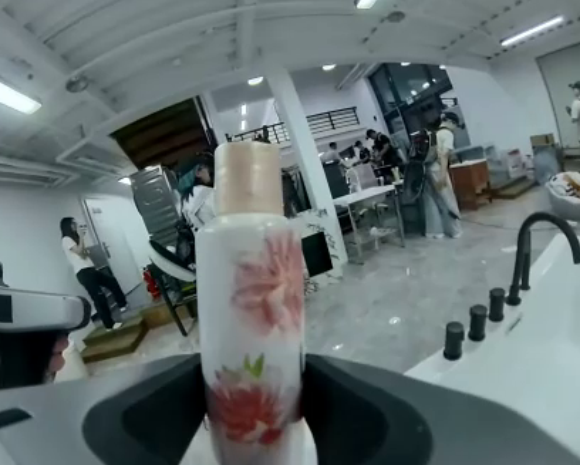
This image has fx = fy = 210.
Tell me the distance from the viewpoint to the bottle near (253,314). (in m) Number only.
0.08
